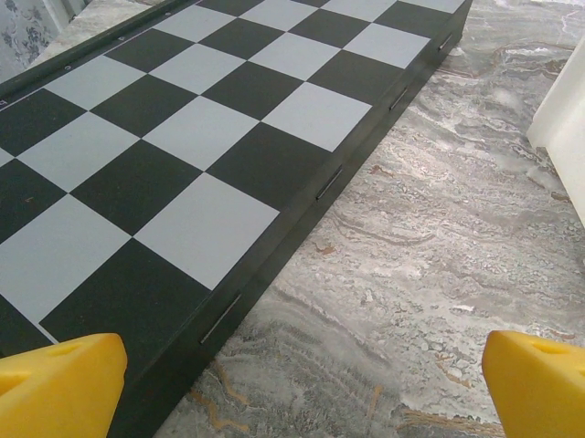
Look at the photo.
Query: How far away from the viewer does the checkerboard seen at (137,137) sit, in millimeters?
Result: 168 millimeters
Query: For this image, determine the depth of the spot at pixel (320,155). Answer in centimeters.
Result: 15.8 centimeters
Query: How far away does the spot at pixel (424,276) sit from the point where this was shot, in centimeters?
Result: 16.7 centimeters
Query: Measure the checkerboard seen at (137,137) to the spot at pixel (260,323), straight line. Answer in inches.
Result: 4.1 inches
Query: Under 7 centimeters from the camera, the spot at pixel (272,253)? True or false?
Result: false
